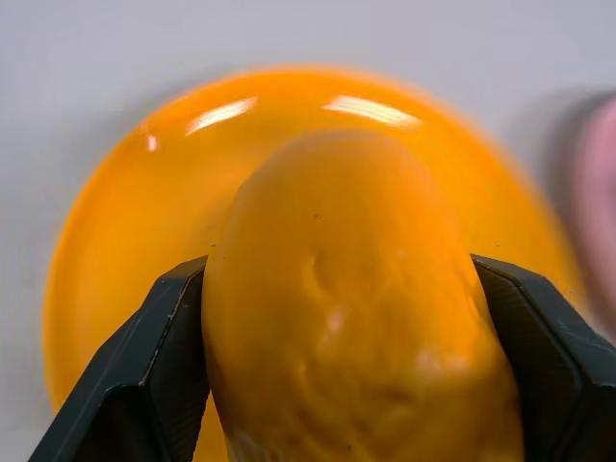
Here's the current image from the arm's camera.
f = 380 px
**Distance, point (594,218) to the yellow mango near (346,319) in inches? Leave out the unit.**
7.7

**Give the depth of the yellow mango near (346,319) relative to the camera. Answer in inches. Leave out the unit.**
2.4

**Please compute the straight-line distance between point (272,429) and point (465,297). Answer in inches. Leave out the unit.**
1.6

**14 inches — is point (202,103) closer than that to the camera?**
yes

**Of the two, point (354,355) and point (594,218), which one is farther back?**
point (594,218)

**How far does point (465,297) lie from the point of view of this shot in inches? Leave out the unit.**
2.7

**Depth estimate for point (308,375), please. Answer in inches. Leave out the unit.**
2.4

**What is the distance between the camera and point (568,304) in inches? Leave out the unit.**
2.7

